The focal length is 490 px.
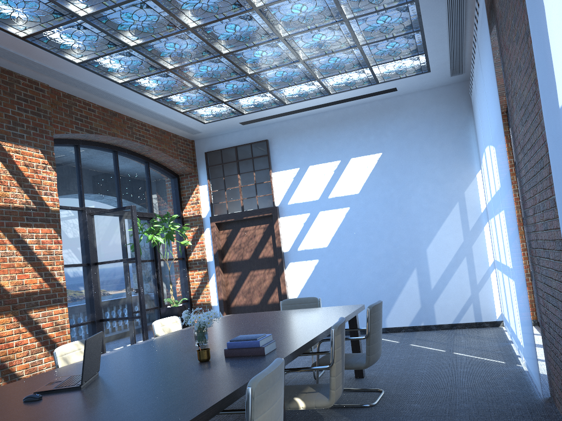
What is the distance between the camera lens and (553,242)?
10.1 feet

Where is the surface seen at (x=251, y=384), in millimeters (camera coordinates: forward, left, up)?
(2096, 129, -667)

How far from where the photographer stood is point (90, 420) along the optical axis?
215cm

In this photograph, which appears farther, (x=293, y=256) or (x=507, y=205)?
(x=293, y=256)

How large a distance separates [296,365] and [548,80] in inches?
200

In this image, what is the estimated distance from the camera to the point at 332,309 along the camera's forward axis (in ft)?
18.1

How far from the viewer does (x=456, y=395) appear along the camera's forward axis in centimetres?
450

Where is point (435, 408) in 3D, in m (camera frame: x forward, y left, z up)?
(4.21, -1.34, -1.55)

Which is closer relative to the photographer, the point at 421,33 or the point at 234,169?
the point at 421,33

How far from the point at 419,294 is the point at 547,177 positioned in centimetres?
536

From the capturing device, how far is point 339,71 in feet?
22.8

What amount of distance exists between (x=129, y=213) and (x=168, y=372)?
441 centimetres

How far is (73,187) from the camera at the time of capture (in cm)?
707

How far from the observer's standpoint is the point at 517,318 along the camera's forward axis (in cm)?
529

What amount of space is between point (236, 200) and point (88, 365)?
21.3 ft

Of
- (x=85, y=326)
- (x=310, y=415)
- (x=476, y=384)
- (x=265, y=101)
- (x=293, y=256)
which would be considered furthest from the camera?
(x=293, y=256)

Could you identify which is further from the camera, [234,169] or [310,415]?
[234,169]

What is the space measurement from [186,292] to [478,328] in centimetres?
531

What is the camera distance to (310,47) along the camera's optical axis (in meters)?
6.06

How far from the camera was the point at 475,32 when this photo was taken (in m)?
5.49

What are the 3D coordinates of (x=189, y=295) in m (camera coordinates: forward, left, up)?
(9.49, 1.78, -1.28)

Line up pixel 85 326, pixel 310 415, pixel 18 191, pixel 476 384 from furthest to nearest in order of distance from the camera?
pixel 85 326
pixel 18 191
pixel 476 384
pixel 310 415

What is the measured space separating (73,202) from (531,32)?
6273 millimetres
